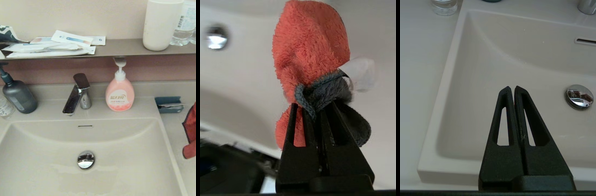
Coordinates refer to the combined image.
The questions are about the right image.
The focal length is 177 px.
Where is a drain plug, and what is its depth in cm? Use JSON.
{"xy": [579, 96], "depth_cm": 43.7}
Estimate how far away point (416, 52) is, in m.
0.390
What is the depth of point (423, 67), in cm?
37.1
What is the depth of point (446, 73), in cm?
27.6
